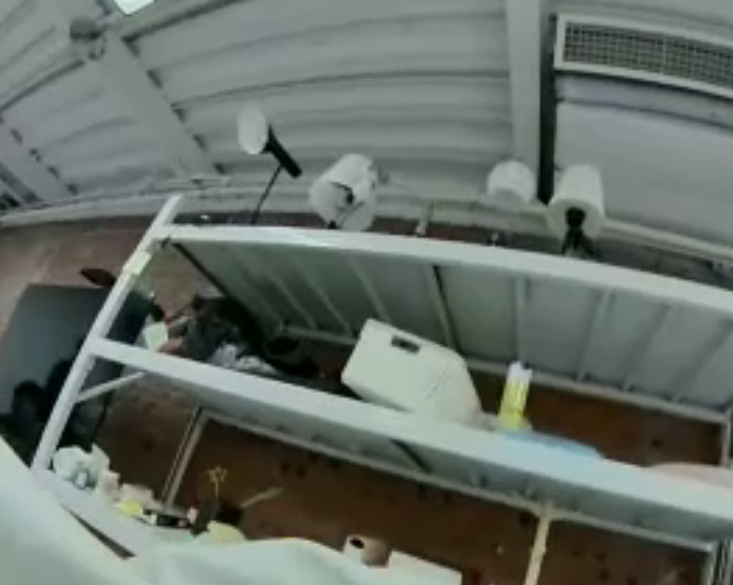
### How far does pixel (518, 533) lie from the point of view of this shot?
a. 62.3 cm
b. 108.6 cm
b

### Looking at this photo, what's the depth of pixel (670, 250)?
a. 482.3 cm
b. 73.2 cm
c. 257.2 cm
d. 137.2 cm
d

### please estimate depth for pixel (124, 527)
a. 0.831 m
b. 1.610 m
a

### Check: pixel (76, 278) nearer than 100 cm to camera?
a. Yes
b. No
b

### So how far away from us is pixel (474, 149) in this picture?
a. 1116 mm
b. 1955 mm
b

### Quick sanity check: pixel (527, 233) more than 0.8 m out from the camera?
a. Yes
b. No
a

